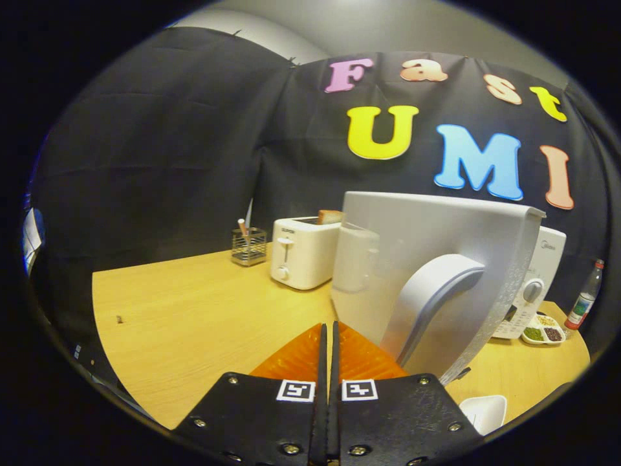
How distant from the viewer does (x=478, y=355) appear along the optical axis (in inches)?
7.71

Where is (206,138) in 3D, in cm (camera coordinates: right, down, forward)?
(-49.1, -50.0, 80.2)

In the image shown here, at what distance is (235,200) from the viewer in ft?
3.276

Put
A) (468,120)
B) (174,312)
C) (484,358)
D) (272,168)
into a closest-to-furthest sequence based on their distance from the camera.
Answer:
(484,358), (174,312), (468,120), (272,168)

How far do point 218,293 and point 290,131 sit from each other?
0.921 metres

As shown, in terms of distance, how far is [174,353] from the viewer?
211 millimetres

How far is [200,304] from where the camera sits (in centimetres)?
35.7

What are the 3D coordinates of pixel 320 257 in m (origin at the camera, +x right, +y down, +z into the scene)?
(0.020, 0.058, 0.439)

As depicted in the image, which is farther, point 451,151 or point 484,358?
point 451,151

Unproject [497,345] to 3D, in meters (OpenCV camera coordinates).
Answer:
(0.313, 0.222, 0.200)

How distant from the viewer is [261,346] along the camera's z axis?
0.261 metres

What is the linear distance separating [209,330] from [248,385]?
288 millimetres

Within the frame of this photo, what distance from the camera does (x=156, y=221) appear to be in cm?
74.2

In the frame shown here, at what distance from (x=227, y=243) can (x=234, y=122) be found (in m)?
0.700

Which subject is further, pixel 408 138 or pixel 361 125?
pixel 361 125

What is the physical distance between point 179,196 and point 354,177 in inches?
29.82

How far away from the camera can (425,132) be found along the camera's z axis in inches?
25.12

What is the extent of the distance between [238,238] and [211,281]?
182mm

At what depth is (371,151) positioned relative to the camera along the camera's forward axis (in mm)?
768

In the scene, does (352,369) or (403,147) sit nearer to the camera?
(352,369)

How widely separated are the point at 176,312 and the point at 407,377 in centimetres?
40.3

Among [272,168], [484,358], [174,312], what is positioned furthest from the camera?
[272,168]

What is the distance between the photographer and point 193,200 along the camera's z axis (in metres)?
0.847
